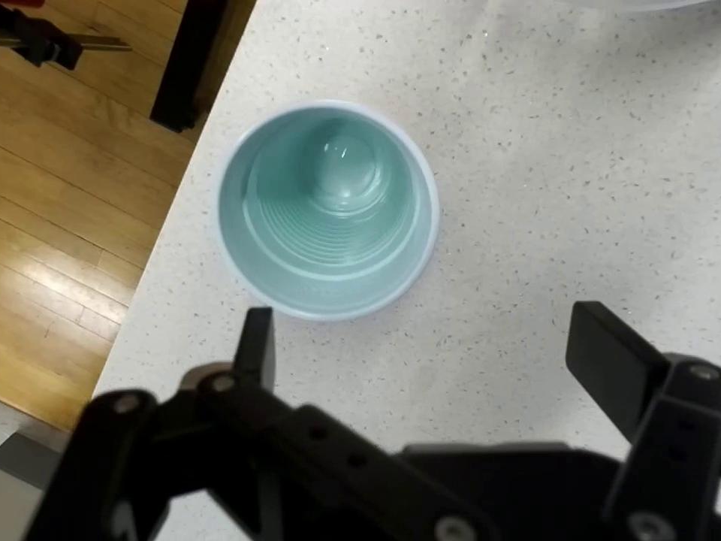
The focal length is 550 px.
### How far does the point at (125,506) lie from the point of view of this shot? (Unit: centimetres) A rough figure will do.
8 cm.

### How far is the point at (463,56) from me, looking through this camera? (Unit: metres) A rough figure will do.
0.33 m.

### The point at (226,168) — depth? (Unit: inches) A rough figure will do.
8 in.

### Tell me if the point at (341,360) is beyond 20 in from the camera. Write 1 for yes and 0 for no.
0

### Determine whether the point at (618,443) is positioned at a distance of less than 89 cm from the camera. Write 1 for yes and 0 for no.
1

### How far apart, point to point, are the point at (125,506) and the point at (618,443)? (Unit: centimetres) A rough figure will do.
40 cm.

